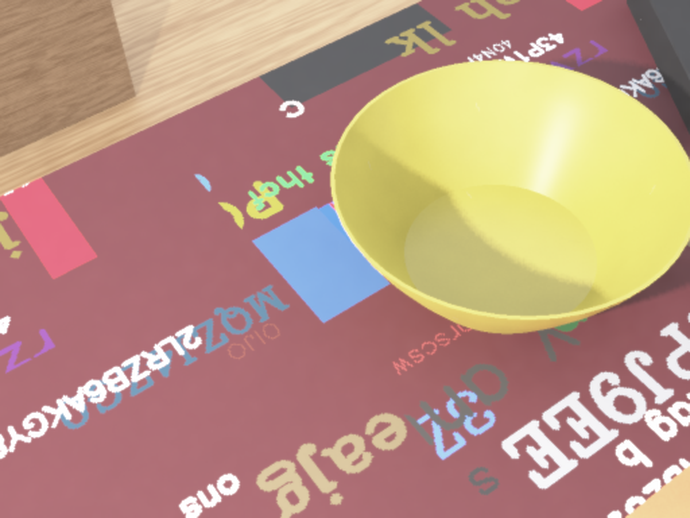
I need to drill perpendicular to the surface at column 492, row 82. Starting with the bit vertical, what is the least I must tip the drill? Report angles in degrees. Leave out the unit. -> 63
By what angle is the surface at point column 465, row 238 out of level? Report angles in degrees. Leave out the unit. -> 0
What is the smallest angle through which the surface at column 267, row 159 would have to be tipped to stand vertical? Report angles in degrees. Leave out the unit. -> 90
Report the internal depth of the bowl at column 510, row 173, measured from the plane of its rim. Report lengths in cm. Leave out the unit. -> 4.4
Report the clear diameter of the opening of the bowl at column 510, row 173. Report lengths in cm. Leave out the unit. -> 12.8
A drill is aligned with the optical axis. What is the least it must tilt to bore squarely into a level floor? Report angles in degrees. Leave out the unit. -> 40
